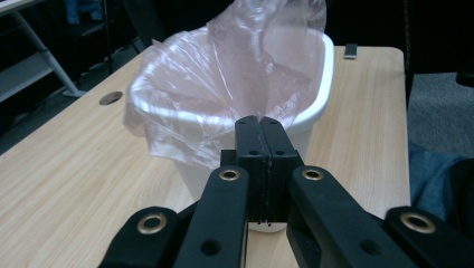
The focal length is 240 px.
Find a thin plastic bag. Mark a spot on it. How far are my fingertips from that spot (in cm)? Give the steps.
Where the fingertips would meet: pixel (258, 138), depth ~ 11.2 cm
Thin plastic bag: pixel (229, 70), depth ~ 17.6 cm
Forward = object depth - fingertip depth = 17.6 - 11.2 = 6.4 cm
Right of the fingertips ~ -1.5 cm
Down from the fingertips ~ -4.8 cm
Straight-line distance = sqrt(forward**2 + right**2 + down**2) = sqrt(6.4**2 + (-1.5)**2 + (-4.8)**2) = 8.1 cm
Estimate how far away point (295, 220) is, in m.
0.080
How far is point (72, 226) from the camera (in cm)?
28.5
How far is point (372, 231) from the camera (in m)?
0.053
